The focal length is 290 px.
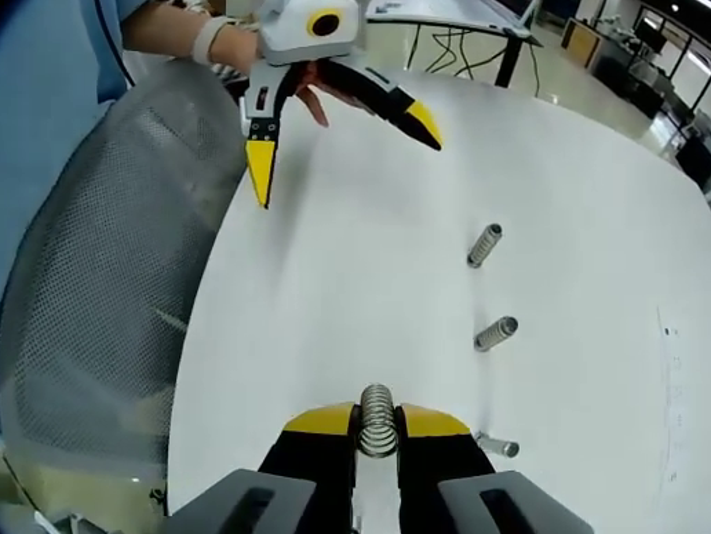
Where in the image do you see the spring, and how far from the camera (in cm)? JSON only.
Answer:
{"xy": [376, 418], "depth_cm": 10.6}

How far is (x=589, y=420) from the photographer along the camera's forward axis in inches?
7.30

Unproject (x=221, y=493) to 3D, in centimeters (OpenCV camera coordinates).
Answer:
(-3.2, 5.1, 4.7)

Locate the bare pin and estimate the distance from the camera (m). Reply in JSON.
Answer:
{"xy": [498, 445], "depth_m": 0.153}

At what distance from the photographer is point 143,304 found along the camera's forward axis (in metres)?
0.240

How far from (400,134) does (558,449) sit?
407mm

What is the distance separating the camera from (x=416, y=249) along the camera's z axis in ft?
0.902

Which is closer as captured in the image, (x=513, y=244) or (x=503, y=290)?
(x=503, y=290)

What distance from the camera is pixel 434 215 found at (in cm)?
29.4

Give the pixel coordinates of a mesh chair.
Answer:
(99, 287)

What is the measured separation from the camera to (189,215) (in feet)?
0.965

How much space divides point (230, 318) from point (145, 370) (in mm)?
118

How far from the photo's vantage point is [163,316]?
0.856ft

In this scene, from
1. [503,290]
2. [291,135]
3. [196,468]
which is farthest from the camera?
[291,135]

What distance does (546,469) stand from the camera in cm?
17.0

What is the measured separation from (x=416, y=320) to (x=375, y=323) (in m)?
0.035

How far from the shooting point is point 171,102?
0.808 ft

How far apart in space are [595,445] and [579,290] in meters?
0.169

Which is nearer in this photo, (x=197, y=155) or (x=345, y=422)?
(x=345, y=422)

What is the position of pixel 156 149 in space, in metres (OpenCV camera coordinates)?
(-0.217, -0.128, 0.245)
